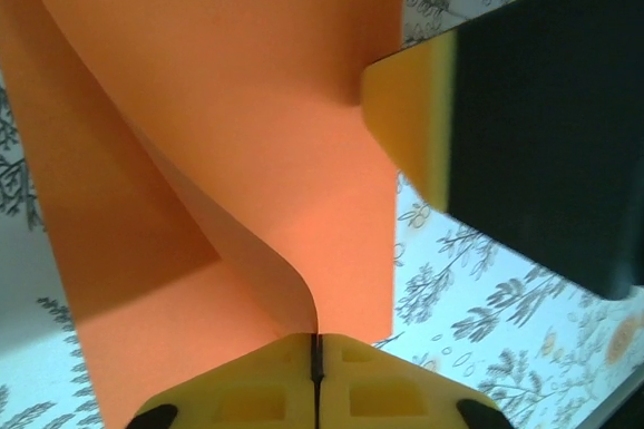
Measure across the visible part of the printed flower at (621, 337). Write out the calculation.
Physical size ≈ 3.9 cm
Opposite edges: (607, 362), (635, 315)
Size in pixels = sqrt((635 - 607)^2 + (362 - 315)^2) = 55 px
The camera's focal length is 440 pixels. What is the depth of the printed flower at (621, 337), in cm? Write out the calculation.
Distance from the camera = focal length * physical size / size in pixels = 440 * 3.9 / 55 = 31.2 cm
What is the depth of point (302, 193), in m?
0.121
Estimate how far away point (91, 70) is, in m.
0.086
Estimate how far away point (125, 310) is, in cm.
10.4
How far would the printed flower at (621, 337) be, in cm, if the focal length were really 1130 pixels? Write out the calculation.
Distance from the camera = focal length * physical size / size in pixels = 1130 * 3.9 / 55 = 80.1 cm
